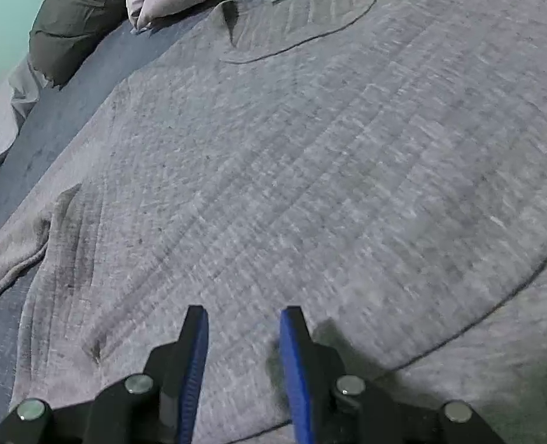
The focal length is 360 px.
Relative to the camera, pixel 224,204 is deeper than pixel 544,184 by 9.7 cm.
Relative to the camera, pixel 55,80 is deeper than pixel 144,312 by 61.2 cm.
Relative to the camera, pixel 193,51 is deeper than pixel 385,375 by 21.5 cm.
